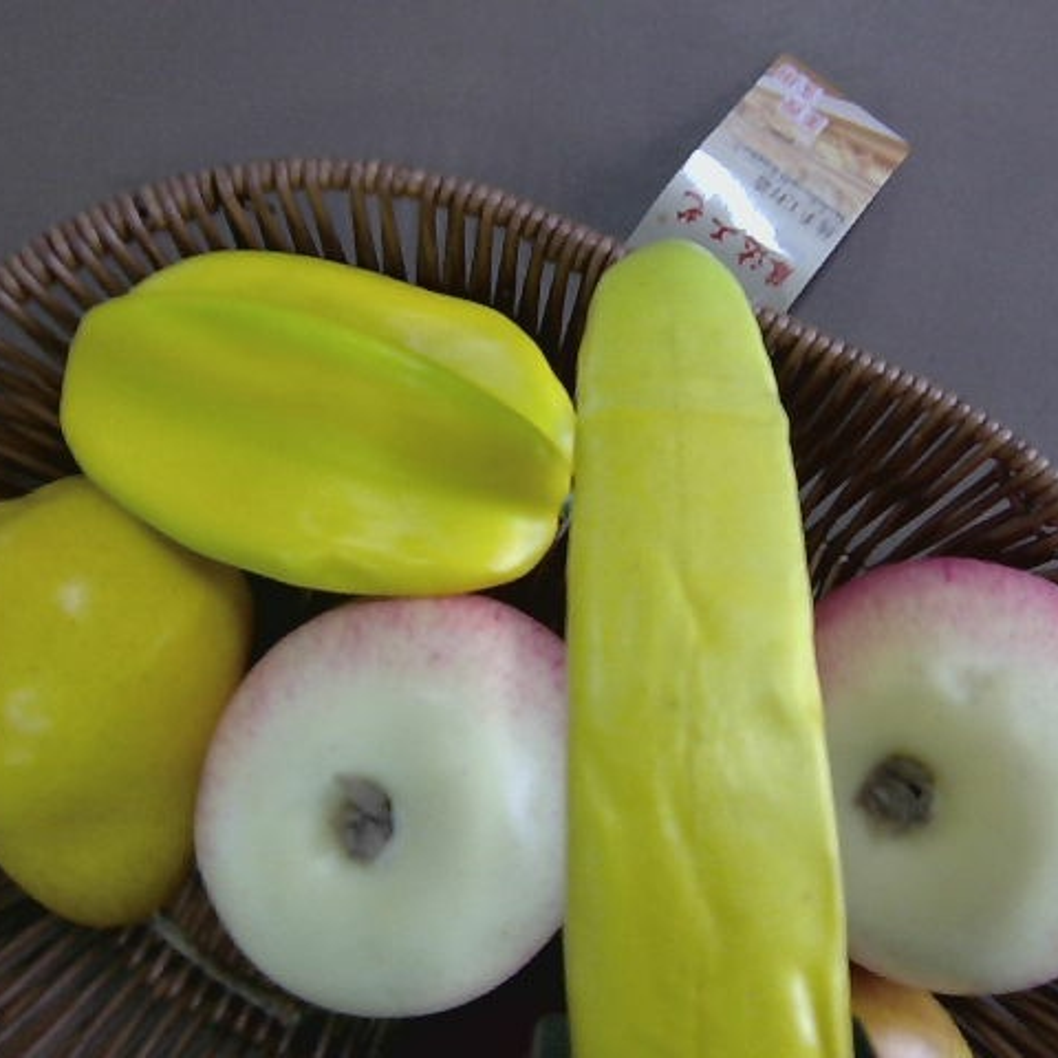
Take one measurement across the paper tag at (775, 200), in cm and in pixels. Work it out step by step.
Real size ≈ 4.3 cm
Endpoints: (702, 144), (837, 247)
Apparent size = √((837 - 702)² + (247 - 144)²) = 170 px
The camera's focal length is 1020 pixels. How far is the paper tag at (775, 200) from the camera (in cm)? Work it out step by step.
Distance from the camera = focal length · real size / apparent size = 1020 · 4.3 / 170 = 25.8 cm
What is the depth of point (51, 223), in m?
0.26
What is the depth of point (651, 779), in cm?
8.7
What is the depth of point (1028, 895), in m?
0.17
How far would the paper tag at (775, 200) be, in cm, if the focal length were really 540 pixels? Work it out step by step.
Distance from the camera = focal length · real size / apparent size = 540 · 4.3 / 170 = 13.7 cm
